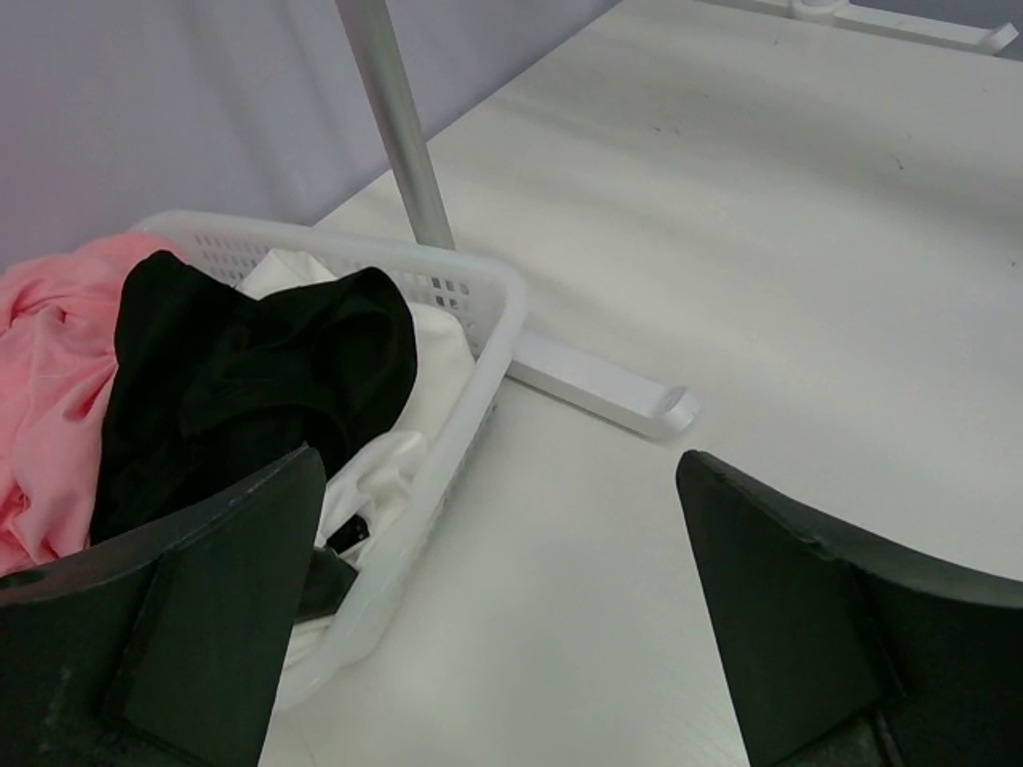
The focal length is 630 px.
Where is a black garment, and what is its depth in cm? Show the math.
Position in the image: (232, 379)
Opposite edges: (111, 396), (396, 418)
Size in pixels = sqrt((396 - 111)^2 + (418 - 396)^2) = 286 px
Physical size ≈ 13.0 cm
Depth = focal length * physical size / size in pixels = 630 * 13.0 / 286 = 28.6 cm
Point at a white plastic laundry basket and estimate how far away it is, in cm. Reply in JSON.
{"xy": [477, 288], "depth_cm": 37.8}
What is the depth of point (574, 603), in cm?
35.1
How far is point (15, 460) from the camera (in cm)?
28.2
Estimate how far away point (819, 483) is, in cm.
36.2
